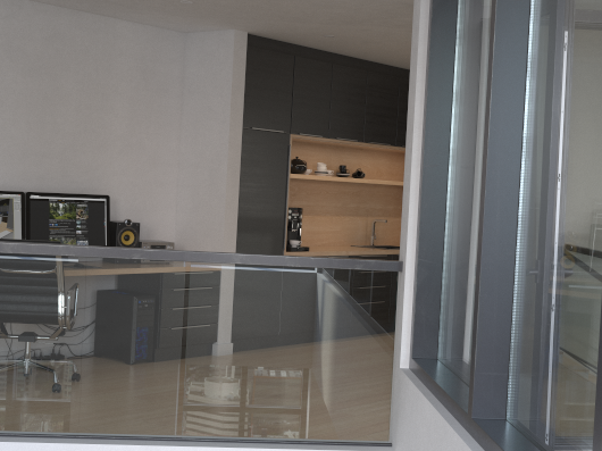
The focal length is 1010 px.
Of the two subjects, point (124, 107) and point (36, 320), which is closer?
point (36, 320)

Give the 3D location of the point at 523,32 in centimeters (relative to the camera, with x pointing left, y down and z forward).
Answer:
(-77, -67, 344)

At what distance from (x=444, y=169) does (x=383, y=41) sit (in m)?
3.98

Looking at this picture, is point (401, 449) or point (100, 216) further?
point (100, 216)

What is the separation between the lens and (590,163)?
9.10 feet

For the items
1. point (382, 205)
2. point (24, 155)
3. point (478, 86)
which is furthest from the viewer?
point (382, 205)

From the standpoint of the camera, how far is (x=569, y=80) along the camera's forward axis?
2.99 metres

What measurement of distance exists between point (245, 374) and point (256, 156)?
3.99 meters

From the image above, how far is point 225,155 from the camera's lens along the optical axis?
8371 millimetres

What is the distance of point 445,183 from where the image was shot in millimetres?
4685

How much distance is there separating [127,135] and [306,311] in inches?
155

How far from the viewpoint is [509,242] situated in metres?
3.47

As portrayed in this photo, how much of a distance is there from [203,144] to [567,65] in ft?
18.9

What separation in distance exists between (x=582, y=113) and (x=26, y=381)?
3.01m

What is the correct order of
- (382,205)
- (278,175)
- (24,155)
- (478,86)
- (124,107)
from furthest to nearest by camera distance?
(382,205), (278,175), (124,107), (24,155), (478,86)

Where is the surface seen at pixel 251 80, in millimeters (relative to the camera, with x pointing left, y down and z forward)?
(414, -1225, 8504)

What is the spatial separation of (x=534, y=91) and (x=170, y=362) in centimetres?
230

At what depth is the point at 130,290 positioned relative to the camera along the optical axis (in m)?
4.78

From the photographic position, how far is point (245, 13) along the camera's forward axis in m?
7.49

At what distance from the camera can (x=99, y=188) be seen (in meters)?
8.15

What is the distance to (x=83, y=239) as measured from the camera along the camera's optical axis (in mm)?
7863

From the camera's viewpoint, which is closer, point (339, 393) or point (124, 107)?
point (339, 393)

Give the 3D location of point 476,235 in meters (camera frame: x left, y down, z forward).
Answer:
(-0.72, 0.04, 4.08)
